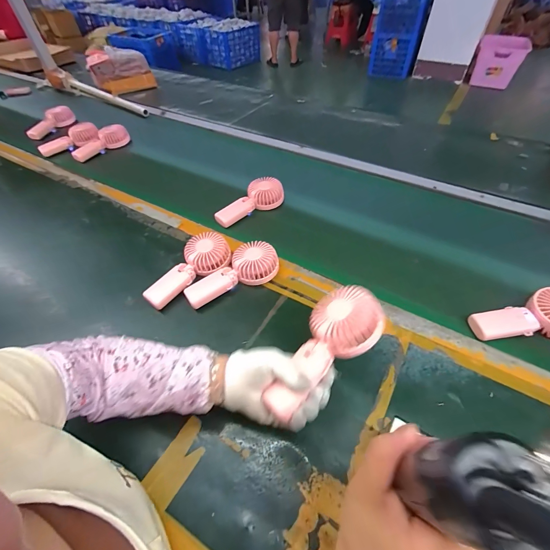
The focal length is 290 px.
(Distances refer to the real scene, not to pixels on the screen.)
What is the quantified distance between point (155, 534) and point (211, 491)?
93mm

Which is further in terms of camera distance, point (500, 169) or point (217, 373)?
point (500, 169)

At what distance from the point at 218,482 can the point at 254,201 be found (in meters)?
0.546

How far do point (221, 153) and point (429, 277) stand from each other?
0.666m

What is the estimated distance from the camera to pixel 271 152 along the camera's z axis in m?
0.858

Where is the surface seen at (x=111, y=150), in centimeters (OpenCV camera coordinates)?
(-50.8, -38.8, 89.3)

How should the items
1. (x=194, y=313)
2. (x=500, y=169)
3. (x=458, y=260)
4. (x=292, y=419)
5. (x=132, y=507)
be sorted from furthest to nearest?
(x=500, y=169) > (x=458, y=260) > (x=194, y=313) > (x=292, y=419) > (x=132, y=507)

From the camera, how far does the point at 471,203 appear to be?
2.310ft

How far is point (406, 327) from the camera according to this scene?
49.0cm

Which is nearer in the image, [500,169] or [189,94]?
[500,169]

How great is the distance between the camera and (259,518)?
1.095ft

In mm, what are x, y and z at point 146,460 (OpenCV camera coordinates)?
(-166, 239, 370)

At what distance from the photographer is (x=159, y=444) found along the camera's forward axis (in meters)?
0.384

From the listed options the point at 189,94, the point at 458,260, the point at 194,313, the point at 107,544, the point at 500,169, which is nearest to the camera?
the point at 107,544

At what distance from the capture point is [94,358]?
13.93 inches

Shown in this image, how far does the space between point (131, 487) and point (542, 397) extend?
0.534 meters

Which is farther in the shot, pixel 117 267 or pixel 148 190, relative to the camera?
pixel 148 190

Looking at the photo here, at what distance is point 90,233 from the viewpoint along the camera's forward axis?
65.3cm

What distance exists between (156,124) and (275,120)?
0.432m

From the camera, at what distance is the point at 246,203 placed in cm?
68.2

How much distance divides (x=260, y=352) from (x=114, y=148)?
87.2cm

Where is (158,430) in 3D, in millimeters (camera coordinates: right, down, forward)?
(-160, 214, 395)

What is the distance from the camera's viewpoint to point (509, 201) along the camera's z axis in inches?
27.44
